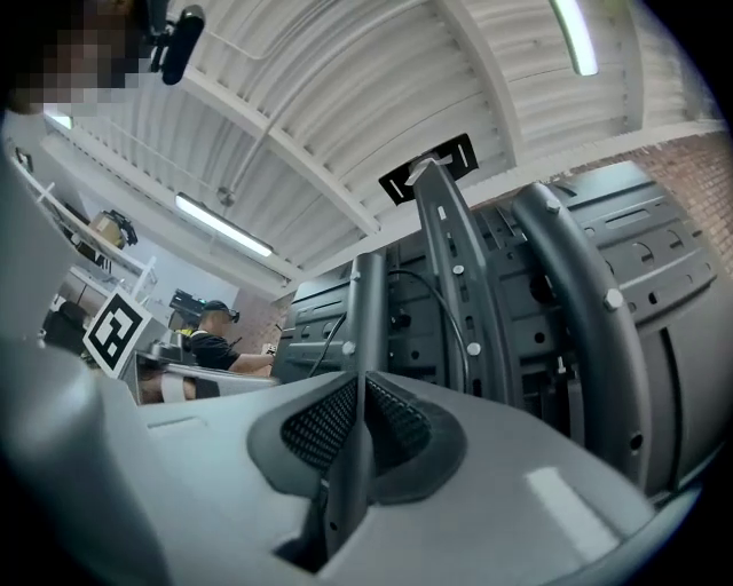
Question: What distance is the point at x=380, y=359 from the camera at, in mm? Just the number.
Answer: 165

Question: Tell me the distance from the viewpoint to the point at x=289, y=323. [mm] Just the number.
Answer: 568

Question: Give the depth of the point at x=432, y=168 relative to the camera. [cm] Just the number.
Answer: 29.8

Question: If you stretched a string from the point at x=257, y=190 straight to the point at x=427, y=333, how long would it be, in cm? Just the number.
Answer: 204.0

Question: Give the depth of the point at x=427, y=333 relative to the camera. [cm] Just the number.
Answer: 18.0

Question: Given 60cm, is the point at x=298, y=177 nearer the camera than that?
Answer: no

